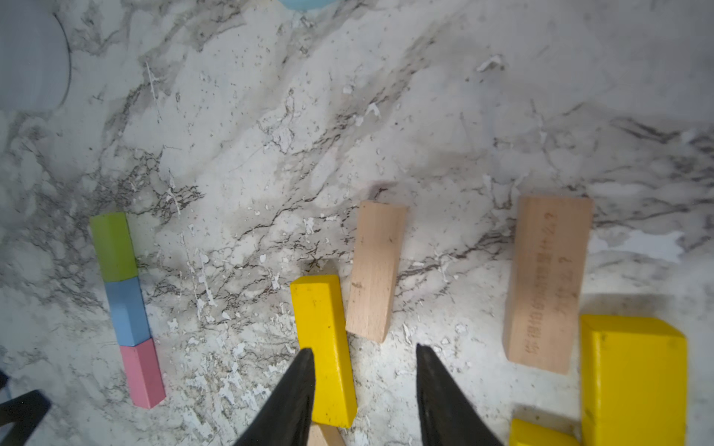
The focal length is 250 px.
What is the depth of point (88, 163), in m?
0.253
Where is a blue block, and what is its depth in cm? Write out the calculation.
Position in the image: (127, 310)
Edges: (121, 281), (135, 346)
Size in pixels = √((135 - 121)² + (346 - 281)²) = 66 px
Actual size ≈ 6.0 cm
Distance from the camera = focal length · actual size / size in pixels = 250 · 6.0 / 66 = 22.7 cm
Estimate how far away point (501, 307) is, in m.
0.133
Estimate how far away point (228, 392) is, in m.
0.220
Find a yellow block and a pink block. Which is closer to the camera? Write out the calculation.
Yellow block: pixel (316, 293), depth ≈ 15.6 cm
Pink block: pixel (147, 392), depth ≈ 24.2 cm
Comparison: 15.6 < 24.2
Closer to the camera: yellow block
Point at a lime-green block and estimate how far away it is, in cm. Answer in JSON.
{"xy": [108, 225], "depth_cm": 22.9}
